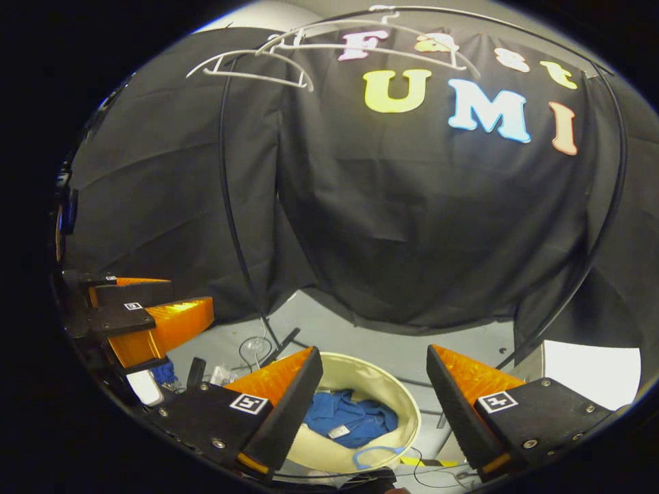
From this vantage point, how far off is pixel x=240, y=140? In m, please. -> 0.917 meters
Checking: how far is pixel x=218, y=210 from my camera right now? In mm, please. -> 951 millimeters
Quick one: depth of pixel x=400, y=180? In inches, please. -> 32.6 inches
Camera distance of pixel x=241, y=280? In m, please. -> 1.273 meters
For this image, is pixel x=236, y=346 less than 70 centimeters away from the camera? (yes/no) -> No
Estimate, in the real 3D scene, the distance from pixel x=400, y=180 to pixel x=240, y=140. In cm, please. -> 80.2 centimeters
